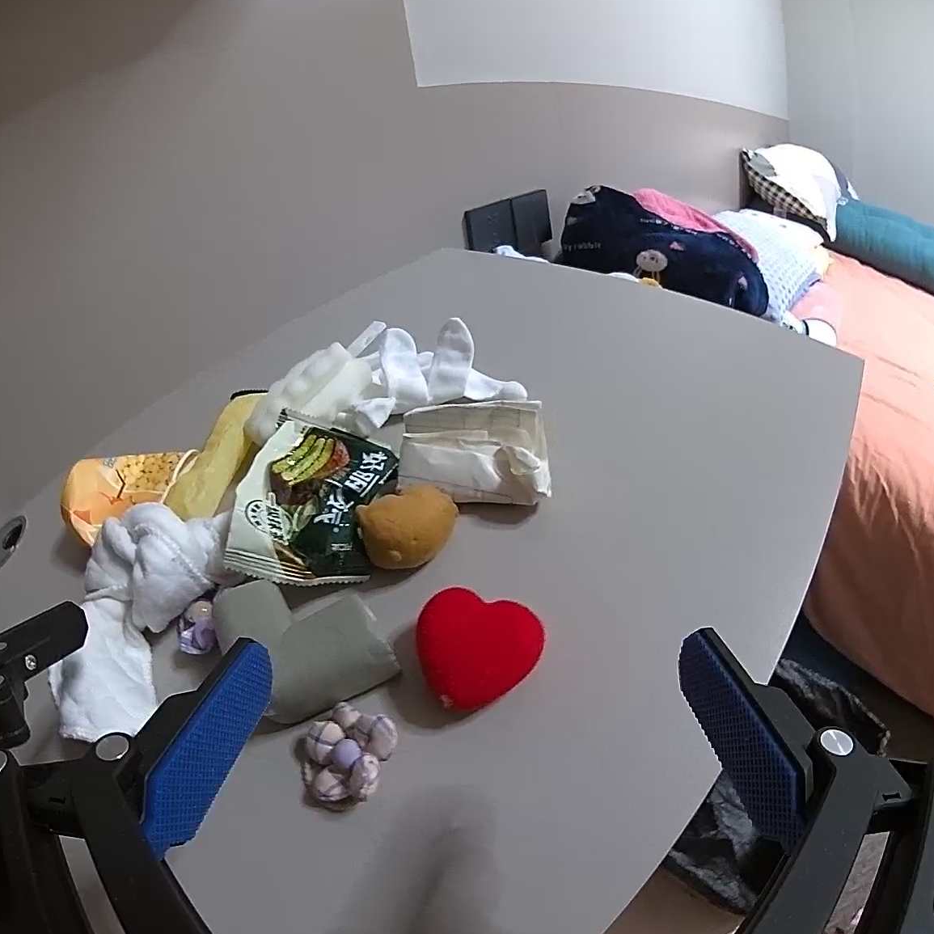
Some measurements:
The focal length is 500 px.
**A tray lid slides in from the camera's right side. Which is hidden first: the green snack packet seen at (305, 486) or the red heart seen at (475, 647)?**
the red heart

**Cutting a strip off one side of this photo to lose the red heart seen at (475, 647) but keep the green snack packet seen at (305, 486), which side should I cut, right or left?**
right

